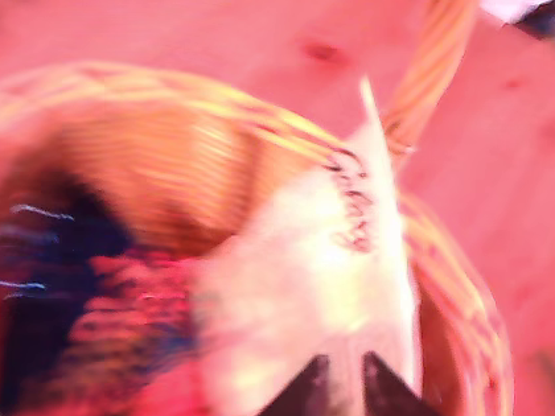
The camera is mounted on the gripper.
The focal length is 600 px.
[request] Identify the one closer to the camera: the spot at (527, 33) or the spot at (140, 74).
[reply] the spot at (140, 74)
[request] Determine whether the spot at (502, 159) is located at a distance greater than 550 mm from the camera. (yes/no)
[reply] no
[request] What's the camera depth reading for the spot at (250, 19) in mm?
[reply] 445 mm
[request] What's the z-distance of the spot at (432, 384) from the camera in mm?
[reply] 210 mm
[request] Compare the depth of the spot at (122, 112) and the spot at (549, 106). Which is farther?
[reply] the spot at (549, 106)
